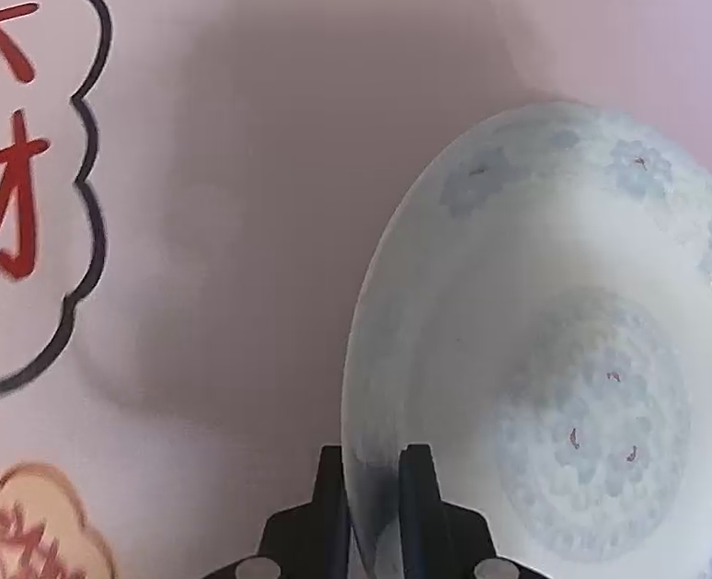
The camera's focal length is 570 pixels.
[request] How far off is the point at 77,445 from whoever took this picture?
[1] 24.4 cm [2] 13.0 cm
[reply] 2
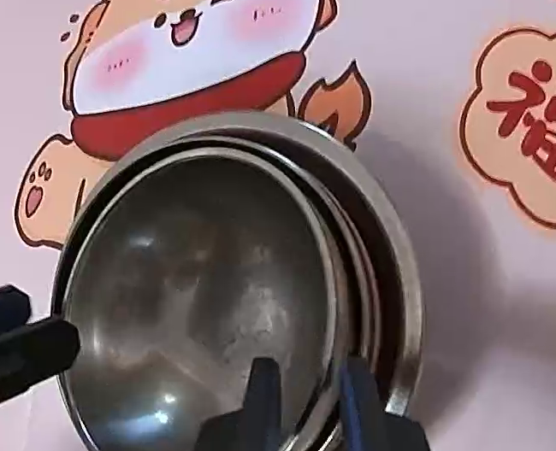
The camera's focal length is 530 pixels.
[request] How far off is the point at 38,227 from whoever took this picture?
[1] 14.1 cm [2] 29.3 cm [3] 6.8 cm [4] 3.3 cm
[reply] 2
